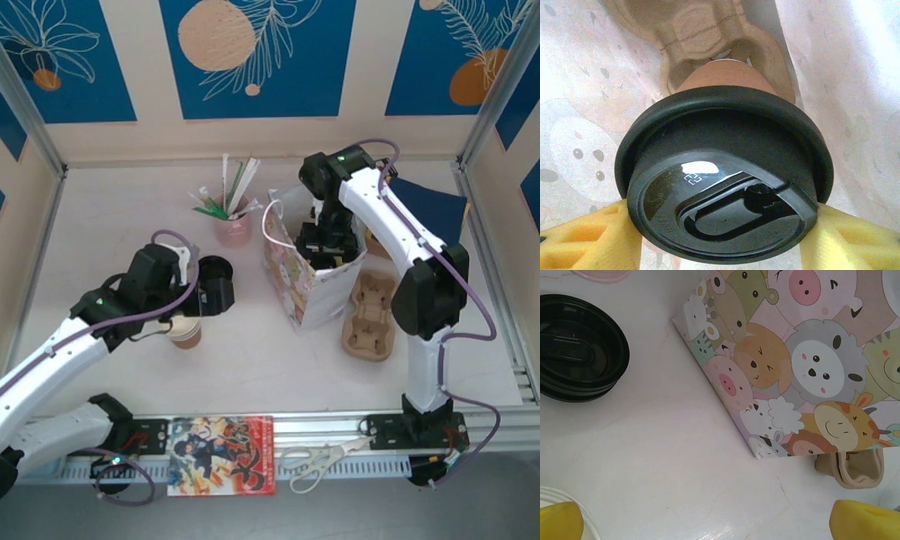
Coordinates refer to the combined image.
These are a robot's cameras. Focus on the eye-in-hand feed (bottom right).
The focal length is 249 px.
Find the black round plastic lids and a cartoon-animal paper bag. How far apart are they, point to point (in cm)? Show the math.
Black round plastic lids: at (568, 346), depth ≈ 21.9 cm
Cartoon-animal paper bag: at (795, 377), depth ≈ 21.4 cm
Difference in the image plane ≈ 20.2 cm
Depth difference = 21.9 - 21.4 = 0.5 cm
Straight-line distance = sqrt(difference in the image plane^2 + depth difference^2) = sqrt(20.2^2 + 0.5^2) = 20.2 cm
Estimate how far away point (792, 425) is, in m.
0.246
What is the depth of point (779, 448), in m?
0.280
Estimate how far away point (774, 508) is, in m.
0.333
